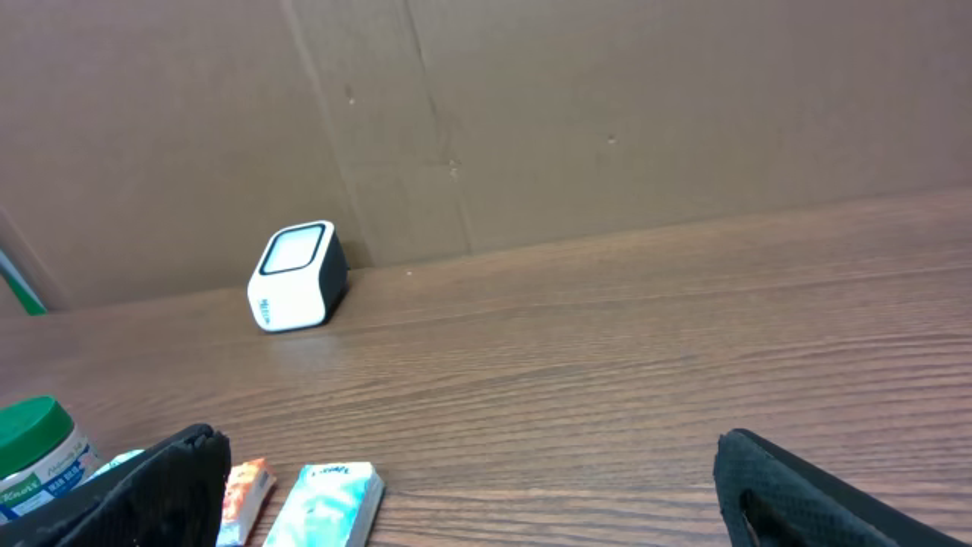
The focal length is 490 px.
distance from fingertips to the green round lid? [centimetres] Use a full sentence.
The green round lid lies roughly 35.7 centimeters from the fingertips.
